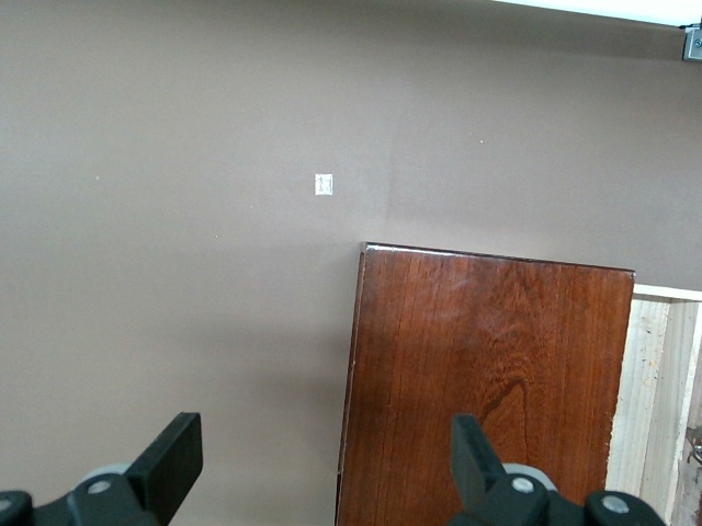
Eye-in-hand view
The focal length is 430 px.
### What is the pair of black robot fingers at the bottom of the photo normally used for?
They are used for gripping and holding objects.

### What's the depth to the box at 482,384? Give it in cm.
39.9 centimeters

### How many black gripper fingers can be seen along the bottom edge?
Two

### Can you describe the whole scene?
A plain grey-brown surface fills most of the view, with a small white square marked on it. A glossy reddish-brown wooden panel stands at the lower right, next to a pale wooden structure. Two black gripper fingers reach in from the bottom edge.

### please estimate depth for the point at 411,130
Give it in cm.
59.1 centimeters

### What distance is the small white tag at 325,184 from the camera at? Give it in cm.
59.2 centimeters

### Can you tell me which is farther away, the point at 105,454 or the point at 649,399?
The point at 105,454

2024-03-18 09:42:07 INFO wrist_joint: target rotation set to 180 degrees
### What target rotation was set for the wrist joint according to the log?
180 degrees

